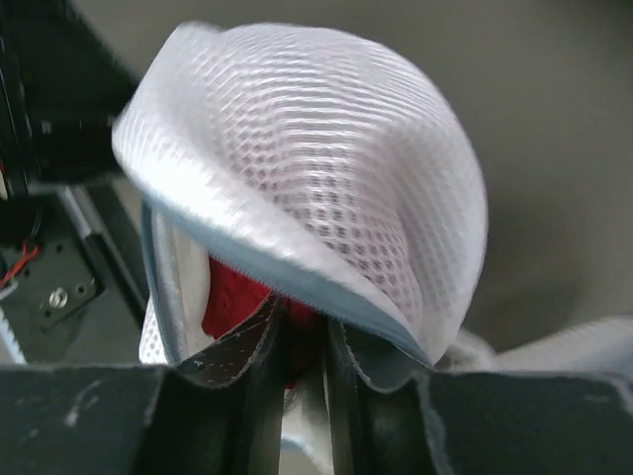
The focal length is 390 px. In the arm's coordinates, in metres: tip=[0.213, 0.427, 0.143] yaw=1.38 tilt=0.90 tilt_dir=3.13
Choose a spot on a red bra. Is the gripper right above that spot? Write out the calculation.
Red bra: at (232, 298)
Spot straight below the gripper: (348, 271)
Error right in the image ≈ -0.026 m
Error up in the image ≈ -0.002 m
Image right, in the arm's axes = (cos(yaw), sin(yaw)) = (cos(1.38), sin(1.38)) = (0.190, 0.982)
Image up, in the arm's axes = (-sin(yaw), cos(yaw)) = (-0.982, 0.190)
Move = error right × image right + error up × image up = -0.026 × (0.190, 0.982) + (-0.002) × (-0.982, 0.190) = (-0.003, -0.026) m
Goal = tip + move = (0.213, 0.427) + (-0.003, -0.026) = (0.210, 0.401) m
Length of the move = √((-0.003)² + (-0.026)²) = 0.026 m
Lined up (within 0.02 m)? 0.026 ≥ 0.02, so no
